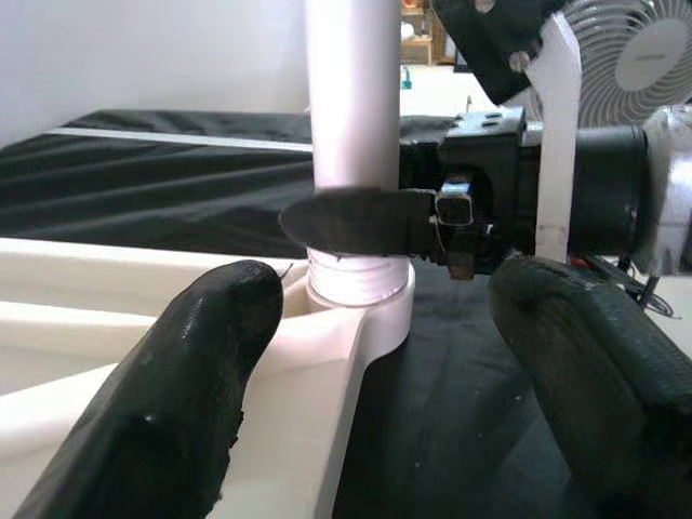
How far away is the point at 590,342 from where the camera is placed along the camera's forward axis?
65 mm

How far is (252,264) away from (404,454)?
0.14m

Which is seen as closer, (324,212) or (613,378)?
(613,378)

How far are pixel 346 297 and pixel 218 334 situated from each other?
14.6 centimetres

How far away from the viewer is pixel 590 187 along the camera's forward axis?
0.419 feet

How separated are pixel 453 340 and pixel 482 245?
0.13m

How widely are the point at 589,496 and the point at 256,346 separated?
63mm

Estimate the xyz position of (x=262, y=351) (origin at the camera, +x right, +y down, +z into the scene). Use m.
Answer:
(-0.019, 0.021, 0.094)

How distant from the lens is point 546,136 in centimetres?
12.5

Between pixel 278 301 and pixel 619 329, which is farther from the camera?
pixel 278 301

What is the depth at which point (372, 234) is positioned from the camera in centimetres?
16.8

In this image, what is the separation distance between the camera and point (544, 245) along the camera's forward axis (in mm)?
135

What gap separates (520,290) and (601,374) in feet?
0.08

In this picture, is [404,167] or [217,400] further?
[404,167]

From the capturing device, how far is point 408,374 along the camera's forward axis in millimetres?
240

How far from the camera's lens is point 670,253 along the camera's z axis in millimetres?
123

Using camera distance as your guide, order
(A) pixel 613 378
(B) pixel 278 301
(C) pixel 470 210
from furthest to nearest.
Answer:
(C) pixel 470 210
(B) pixel 278 301
(A) pixel 613 378

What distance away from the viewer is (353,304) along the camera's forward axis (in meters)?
0.22

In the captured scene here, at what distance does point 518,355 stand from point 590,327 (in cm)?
2.4

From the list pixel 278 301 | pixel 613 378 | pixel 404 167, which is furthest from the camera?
pixel 404 167

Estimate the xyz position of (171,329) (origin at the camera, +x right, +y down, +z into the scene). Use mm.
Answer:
(-28, 11, 67)

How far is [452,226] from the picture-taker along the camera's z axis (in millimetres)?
144

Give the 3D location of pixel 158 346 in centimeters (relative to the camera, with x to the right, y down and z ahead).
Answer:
(-2.8, 1.4, 6.4)
